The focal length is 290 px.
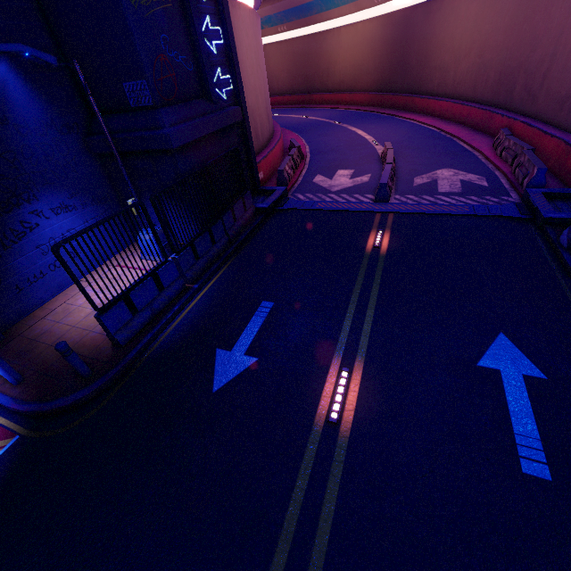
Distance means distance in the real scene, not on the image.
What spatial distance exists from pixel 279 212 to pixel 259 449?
10000mm

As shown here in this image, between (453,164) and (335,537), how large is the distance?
16841mm

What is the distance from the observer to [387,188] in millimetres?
12125

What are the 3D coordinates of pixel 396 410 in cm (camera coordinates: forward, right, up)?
(526, 205, -231)

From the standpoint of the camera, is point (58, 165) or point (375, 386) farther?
point (58, 165)

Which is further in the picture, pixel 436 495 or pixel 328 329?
pixel 328 329

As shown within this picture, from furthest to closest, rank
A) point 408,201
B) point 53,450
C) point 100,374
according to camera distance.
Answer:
point 408,201 → point 100,374 → point 53,450

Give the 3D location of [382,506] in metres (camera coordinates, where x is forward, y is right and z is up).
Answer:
(4.19, 1.42, -3.24)

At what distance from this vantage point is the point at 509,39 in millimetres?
16359

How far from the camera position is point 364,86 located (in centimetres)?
3325

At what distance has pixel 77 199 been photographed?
31.6ft

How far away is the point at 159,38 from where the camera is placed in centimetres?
837

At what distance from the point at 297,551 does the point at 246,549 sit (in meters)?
0.72

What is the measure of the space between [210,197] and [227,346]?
5.24 metres

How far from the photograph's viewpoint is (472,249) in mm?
8891

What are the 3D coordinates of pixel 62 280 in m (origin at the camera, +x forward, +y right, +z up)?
(9.52, -7.45, 0.16)

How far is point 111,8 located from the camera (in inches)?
292

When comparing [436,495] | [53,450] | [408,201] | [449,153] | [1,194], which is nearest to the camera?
[436,495]

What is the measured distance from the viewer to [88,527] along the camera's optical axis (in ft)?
14.5

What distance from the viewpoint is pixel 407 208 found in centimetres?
1149

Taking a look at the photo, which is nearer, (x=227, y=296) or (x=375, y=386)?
(x=375, y=386)

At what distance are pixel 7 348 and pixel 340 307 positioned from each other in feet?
29.5

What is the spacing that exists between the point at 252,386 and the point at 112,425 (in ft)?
9.38
